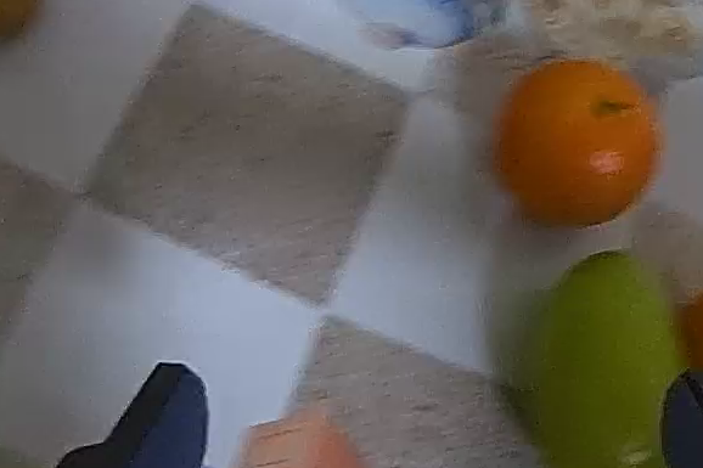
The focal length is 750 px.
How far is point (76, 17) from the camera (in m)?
0.182
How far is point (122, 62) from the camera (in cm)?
18.1
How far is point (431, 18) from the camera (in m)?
0.203
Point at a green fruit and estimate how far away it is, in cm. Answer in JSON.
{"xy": [600, 361], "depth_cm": 14.8}
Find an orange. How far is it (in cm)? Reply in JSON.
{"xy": [580, 125], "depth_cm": 16.6}
